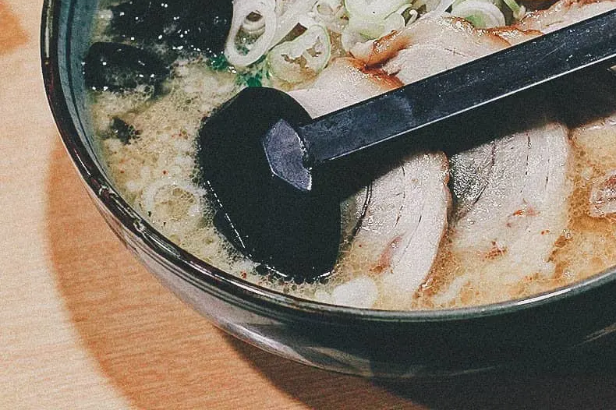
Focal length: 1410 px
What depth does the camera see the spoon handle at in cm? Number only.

34

